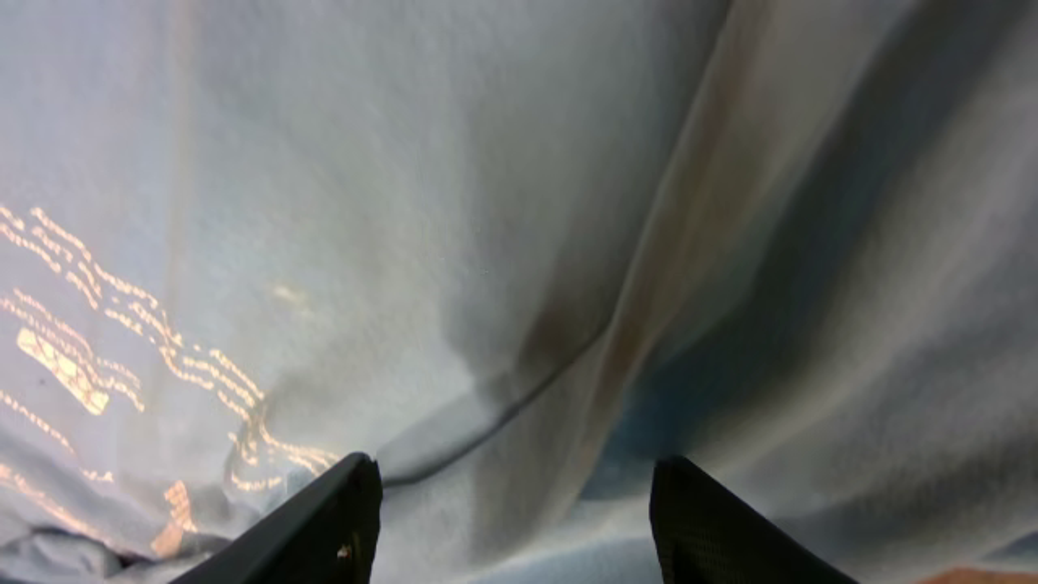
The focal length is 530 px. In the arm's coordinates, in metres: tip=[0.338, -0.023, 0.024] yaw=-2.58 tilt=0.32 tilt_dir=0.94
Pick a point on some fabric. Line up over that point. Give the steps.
Fabric: at (521, 244)
Spot straight below the gripper: (555, 372)
Error right in the image ≈ -0.009 m
Error up in the image ≈ 0.031 m
Image right, in the arm's axes = (cos(yaw), sin(yaw)) = (cos(-2.58), sin(-2.58)) = (-0.846, -0.533)
Image up, in the arm's axes = (-sin(yaw), cos(yaw)) = (0.533, -0.846)
Move = error right × image right + error up × image up = -0.009 × (-0.846, -0.533) + 0.031 × (0.533, -0.846) = (0.024, -0.021) m
New position = tip + move = (0.338, -0.023) + (0.024, -0.021) = (0.362, -0.044) m
Distance to move = √(0.024² + (-0.021)²) = 0.032 m
Lined up before the move (within 0.02 m)? 0.032 ≥ 0.02, so no
